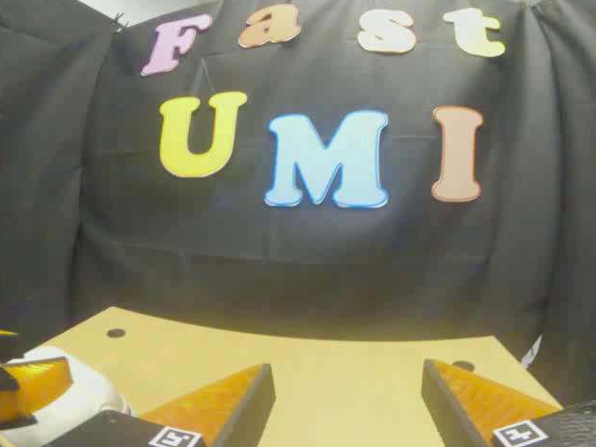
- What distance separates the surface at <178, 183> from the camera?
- 37.8 inches
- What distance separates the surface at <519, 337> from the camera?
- 26.6 inches
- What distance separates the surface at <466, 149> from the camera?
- 30.9 inches
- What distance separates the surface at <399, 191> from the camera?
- 32.4 inches
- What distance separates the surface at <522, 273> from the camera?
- 27.2 inches
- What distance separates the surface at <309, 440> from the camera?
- 13.8 inches
